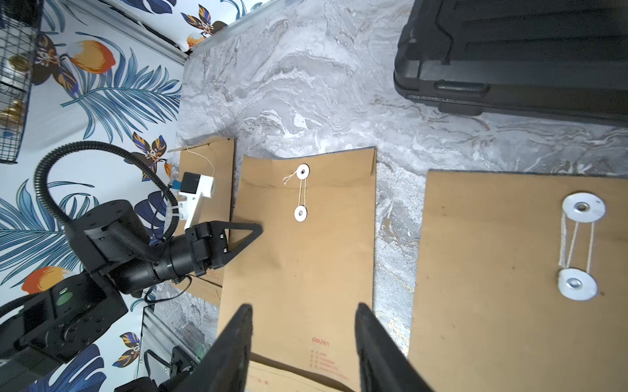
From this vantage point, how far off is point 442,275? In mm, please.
Point 442,275 sits about 247 mm away.
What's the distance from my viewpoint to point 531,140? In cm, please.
Roughly 22 cm.
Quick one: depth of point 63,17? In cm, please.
Looks like 50 cm.
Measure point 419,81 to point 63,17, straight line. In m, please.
Just about 0.77 m.
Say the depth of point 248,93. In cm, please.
That's 48 cm.
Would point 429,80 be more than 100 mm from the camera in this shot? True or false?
true
